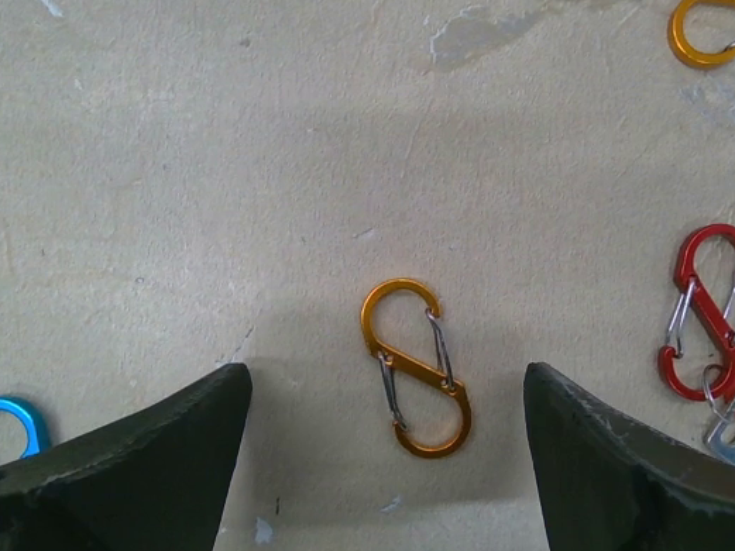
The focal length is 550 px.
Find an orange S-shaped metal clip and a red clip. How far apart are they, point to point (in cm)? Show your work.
Orange S-shaped metal clip: pixel (391, 360), depth ≈ 15.2 cm
Red clip: pixel (696, 296), depth ≈ 15.6 cm
Difference across the image ≈ 8.8 cm
Depth difference = 15.6 - 15.2 = 0.4 cm
Distance = sqrt(difference across the image^2 + depth difference^2) = sqrt(8.8^2 + 0.4^2) = 8.8 cm
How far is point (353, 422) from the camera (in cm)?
15.5
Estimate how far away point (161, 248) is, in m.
0.151
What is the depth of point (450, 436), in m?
0.156
